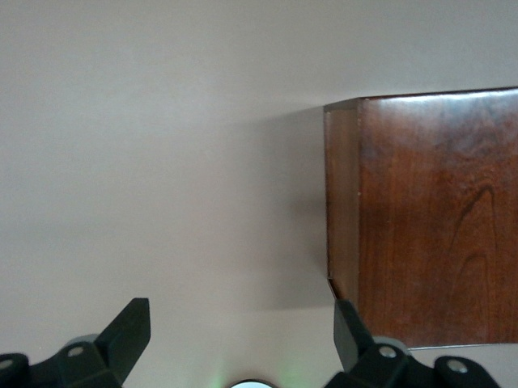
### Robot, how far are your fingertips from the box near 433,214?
32.0 centimeters

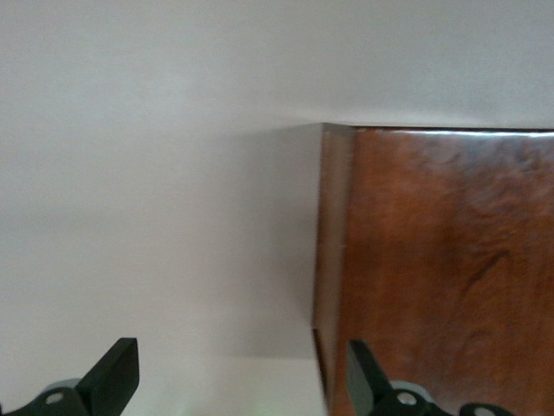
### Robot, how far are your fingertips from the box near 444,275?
26.7 centimeters

